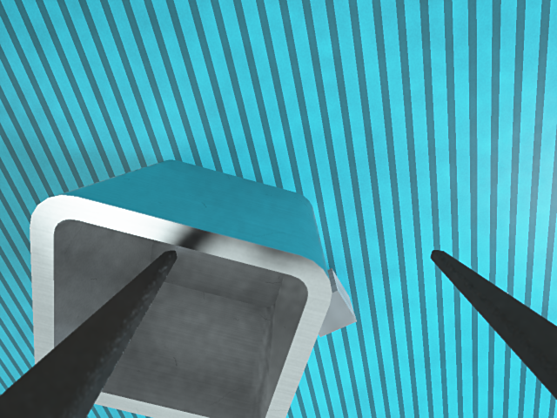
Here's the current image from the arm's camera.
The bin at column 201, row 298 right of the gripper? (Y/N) N
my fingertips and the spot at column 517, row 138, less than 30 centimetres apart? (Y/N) Y
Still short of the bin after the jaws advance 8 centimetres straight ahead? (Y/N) N
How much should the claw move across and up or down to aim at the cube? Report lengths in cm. right 2.0 centimetres; down 4.5 centimetres
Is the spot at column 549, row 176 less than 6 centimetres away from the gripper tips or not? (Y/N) N
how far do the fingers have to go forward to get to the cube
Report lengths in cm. 1.8 centimetres
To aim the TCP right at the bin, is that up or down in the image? down
